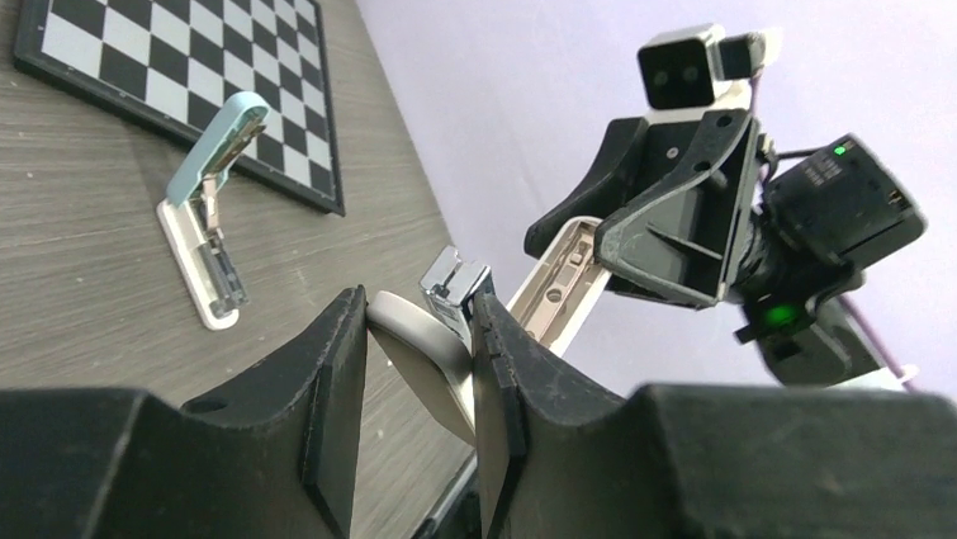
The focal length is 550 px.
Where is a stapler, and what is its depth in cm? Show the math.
Position in the image: (188, 212)
Endpoints: (196, 305), (218, 112)
Apparent size = √((218 - 196)² + (305 - 112)²) = 194 px
Actual size ≈ 14.0 cm
Depth = focal length · actual size / apparent size = 550 · 14.0 / 194 = 39.7 cm
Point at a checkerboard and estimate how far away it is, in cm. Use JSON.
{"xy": [169, 22], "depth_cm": 45.6}
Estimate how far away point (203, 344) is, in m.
0.40
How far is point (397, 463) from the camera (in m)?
0.54
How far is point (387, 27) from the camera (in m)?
0.89
